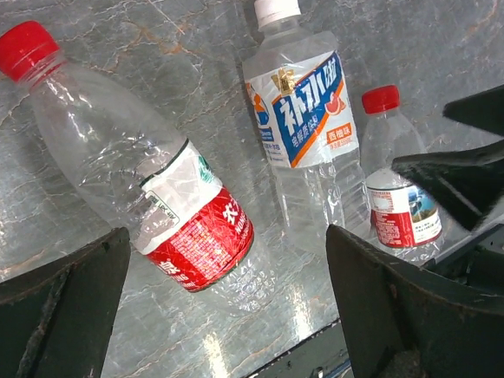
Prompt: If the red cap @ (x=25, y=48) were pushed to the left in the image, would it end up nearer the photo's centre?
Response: No

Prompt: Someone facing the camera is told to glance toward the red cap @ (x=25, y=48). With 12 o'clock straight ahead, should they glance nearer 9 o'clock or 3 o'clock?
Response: 3 o'clock

